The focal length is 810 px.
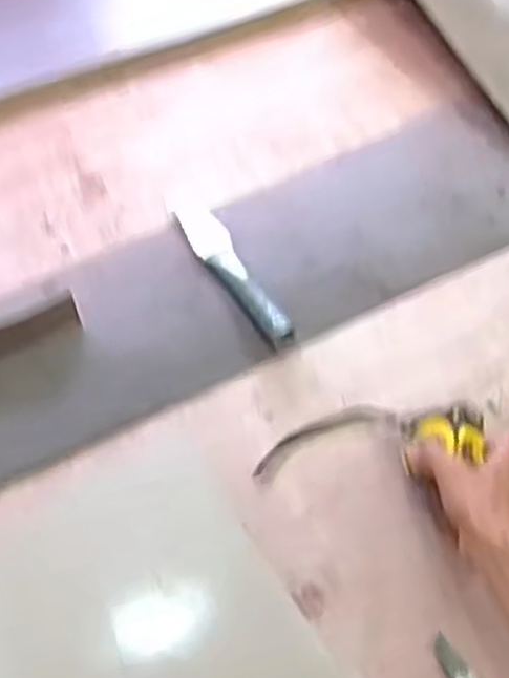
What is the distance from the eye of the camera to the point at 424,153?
35.39 inches

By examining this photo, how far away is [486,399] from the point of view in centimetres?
77.8

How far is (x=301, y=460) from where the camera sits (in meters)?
0.728

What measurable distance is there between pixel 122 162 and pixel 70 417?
0.295 meters

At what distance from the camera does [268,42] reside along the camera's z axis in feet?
3.237

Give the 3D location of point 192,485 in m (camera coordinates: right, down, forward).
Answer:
(-0.055, 0.132, 0.715)

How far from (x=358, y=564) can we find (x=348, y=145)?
0.458 meters

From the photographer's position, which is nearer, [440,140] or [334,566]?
[334,566]

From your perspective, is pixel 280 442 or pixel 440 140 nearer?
pixel 280 442

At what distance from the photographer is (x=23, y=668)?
63.2 cm

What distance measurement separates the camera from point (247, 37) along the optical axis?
996mm

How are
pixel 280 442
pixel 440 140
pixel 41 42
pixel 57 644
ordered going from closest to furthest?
pixel 57 644 < pixel 280 442 < pixel 440 140 < pixel 41 42

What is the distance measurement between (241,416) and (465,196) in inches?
13.72

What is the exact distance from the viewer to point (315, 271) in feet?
2.653

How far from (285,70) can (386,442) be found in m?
0.450

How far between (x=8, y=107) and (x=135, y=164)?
0.552 feet

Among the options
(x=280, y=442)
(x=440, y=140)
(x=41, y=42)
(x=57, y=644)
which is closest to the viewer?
(x=57, y=644)

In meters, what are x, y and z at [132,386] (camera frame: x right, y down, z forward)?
(-0.113, 0.048, 0.766)

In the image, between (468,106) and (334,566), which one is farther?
(468,106)

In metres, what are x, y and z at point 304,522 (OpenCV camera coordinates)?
(0.045, 0.163, 0.699)

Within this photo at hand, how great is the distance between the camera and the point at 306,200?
0.853 metres

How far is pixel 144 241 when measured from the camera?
0.839 metres

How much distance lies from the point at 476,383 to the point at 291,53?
433 mm
